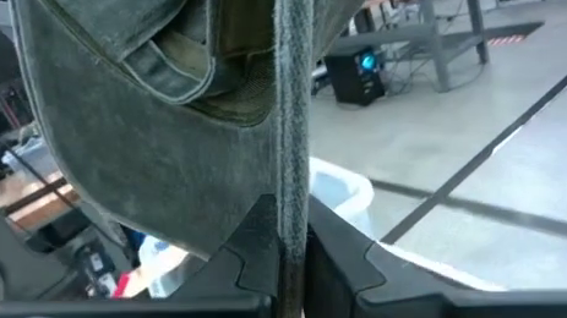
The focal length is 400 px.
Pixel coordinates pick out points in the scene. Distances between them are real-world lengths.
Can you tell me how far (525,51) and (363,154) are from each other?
1929mm

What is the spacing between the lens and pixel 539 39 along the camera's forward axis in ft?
12.397

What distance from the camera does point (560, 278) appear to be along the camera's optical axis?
1498 millimetres

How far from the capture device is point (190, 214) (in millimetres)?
166

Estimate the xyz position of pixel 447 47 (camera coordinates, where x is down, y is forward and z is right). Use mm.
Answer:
(-994, 3609, 1445)

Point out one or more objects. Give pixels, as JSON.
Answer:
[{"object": "dark cap", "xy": [159, 64]}]

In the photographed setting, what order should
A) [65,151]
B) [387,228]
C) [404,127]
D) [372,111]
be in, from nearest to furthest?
[65,151], [387,228], [404,127], [372,111]

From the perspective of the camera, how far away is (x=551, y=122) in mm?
2460

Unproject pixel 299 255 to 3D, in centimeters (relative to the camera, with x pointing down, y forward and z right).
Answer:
(2.0, 8.4, 0.3)

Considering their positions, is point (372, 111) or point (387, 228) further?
point (372, 111)

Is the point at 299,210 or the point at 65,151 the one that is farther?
the point at 65,151

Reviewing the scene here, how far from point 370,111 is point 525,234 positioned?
2.044m

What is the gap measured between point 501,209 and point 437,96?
1685mm

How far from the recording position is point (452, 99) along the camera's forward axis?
3.252 metres

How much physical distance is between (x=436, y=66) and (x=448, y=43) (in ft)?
1.227

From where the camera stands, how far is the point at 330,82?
13.955 feet

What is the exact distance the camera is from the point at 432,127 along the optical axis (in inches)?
115.27

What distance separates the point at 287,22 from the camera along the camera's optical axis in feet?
0.226
